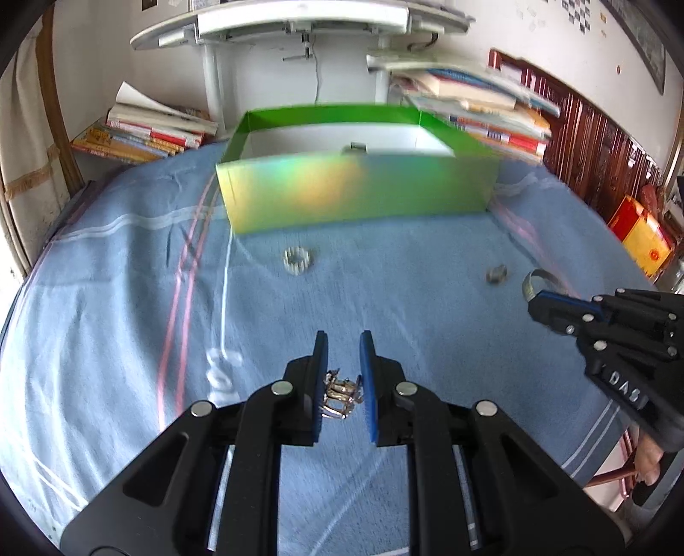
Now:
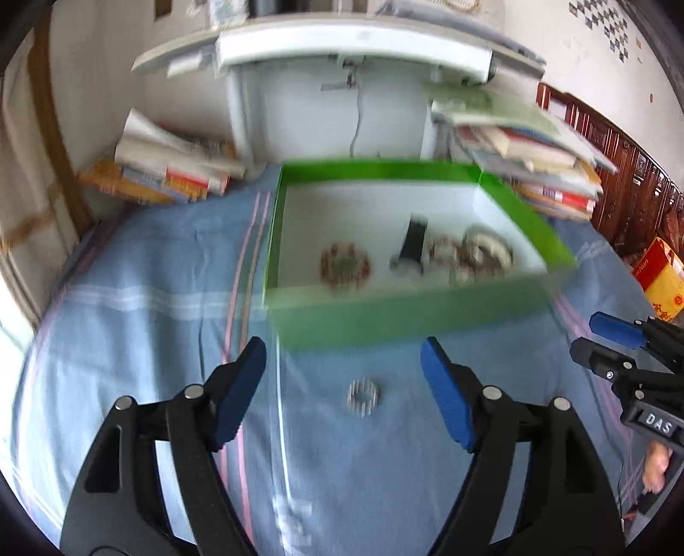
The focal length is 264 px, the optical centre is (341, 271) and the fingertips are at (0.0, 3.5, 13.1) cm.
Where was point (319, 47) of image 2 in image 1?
[274, 18]
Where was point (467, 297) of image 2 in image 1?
[385, 168]
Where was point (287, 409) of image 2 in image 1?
[231, 273]
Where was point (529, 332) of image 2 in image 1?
[466, 226]
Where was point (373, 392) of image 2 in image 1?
[306, 254]
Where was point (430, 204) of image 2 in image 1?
[374, 142]
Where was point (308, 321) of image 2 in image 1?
[251, 184]
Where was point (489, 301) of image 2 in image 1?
[411, 179]
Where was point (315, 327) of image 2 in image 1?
[257, 196]
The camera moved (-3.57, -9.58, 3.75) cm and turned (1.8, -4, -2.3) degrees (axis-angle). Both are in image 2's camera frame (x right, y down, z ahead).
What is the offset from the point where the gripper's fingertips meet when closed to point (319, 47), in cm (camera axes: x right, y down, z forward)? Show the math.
In image 1: (274, 18)
Lens distortion: too large to triangulate
Depth by eye ≈ 15.4 cm
Right of the camera ≈ -1.8 cm
Down from the camera ≈ -18.0 cm
Offset = (right, down, depth) - fingertips = (-1.8, -18.0, 15.4) - (0.0, 3.5, 13.1) = (-1.8, -21.5, 2.3) cm
Between the fingers? no
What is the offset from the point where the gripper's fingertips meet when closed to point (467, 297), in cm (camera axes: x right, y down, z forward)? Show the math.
In image 1: (385, 168)
Lens distortion: too large to triangulate
Depth by eye ≈ 17.1 cm
Right of the camera ≈ 8.9 cm
Down from the camera ≈ 1.8 cm
Offset = (right, down, depth) - fingertips = (8.9, 1.8, 17.1) - (0.0, 3.5, 13.1) = (8.9, -1.7, 4.0) cm
Between the fingers? no
